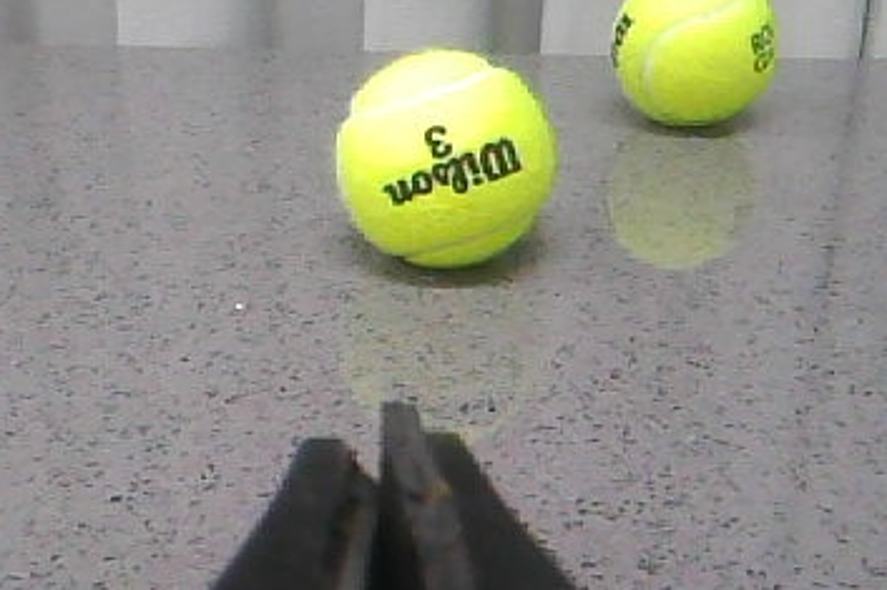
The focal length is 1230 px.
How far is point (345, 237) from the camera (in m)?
0.43
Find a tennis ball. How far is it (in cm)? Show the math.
Location: (443, 159)
Endpoints: (335, 159), (559, 159)
Size in the image = 559 - 335 = 224 px
True size ≈ 7.1 cm
Depth = focal length × true size / size in the image = 1230 × 7.1 / 224 = 39.0 cm
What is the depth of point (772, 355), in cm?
35.1
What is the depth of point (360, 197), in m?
0.39
